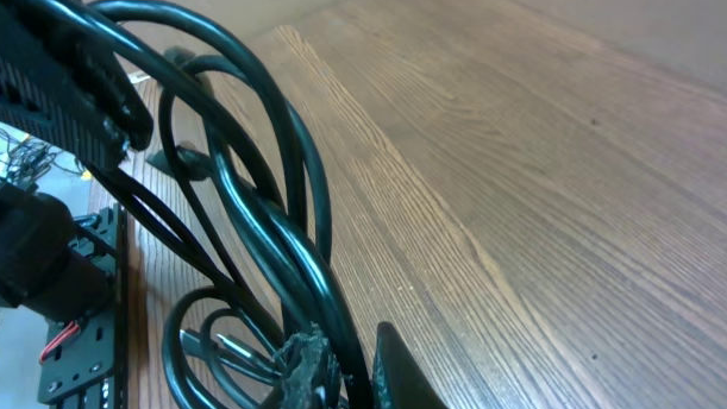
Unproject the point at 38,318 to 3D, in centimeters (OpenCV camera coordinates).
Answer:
(-36.8, 12.9, 43.4)

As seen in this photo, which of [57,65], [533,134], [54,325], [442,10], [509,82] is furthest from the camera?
[442,10]

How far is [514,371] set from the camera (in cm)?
31.3

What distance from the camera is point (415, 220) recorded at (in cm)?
42.9

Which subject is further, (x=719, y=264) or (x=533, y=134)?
(x=533, y=134)

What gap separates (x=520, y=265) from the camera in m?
0.37

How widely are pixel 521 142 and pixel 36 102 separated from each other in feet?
1.57

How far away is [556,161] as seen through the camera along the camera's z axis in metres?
0.45

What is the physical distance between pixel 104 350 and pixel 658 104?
2.220 ft

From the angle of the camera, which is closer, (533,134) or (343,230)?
(343,230)

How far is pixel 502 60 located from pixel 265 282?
1.591ft

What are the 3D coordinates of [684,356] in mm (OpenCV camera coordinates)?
(248, 117, 297)

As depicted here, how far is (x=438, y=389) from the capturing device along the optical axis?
1.034ft

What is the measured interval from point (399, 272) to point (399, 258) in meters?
0.02

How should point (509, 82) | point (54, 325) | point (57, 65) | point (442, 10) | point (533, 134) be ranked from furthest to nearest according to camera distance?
point (442, 10)
point (509, 82)
point (533, 134)
point (54, 325)
point (57, 65)

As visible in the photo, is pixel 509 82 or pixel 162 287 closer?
pixel 162 287

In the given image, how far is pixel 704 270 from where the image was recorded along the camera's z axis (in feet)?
1.10

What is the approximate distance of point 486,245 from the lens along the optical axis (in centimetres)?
39.2

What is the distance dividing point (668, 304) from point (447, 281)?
7.18 inches

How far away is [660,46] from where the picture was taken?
51.4 cm

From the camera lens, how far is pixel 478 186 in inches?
17.49

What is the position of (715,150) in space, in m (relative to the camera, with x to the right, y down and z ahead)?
(0.383, -0.059, 0.415)

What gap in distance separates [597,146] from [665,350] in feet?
0.78
